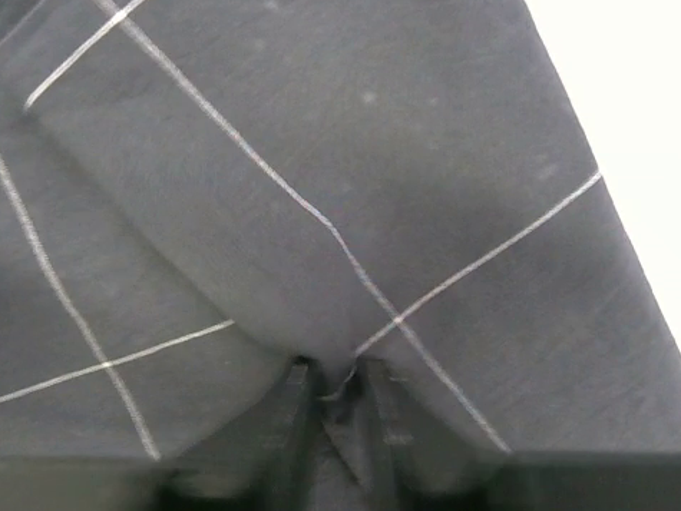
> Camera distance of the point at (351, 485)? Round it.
Around 0.15 m.
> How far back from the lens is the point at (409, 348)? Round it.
Around 0.14 m.
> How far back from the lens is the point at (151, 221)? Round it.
Around 0.14 m.
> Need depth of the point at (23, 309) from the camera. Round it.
Around 0.13 m.
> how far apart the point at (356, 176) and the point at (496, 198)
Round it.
Around 0.04 m.
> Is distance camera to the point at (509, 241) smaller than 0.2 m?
Yes.
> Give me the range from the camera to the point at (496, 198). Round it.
Around 0.14 m.
